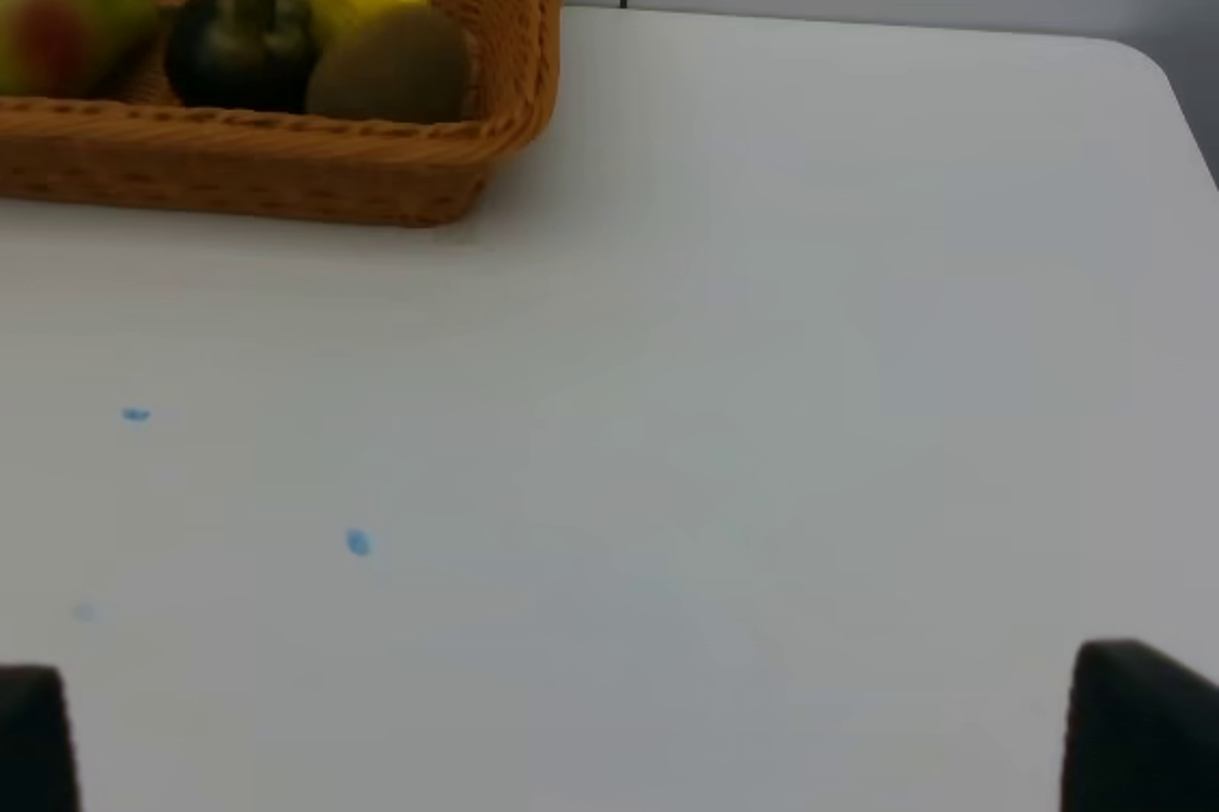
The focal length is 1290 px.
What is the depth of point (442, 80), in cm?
57.1
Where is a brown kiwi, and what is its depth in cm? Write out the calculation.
Location: (403, 67)
Edge pixels: (321, 59), (469, 68)
Span in the image = sqrt((469 - 321)^2 + (68 - 59)^2) = 148 px
Actual span ≈ 6.8 cm
Distance = focal length * actual span / span in the image = 1290 * 6.8 / 148 = 59.3 cm
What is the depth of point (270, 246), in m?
0.580
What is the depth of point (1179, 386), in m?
0.546
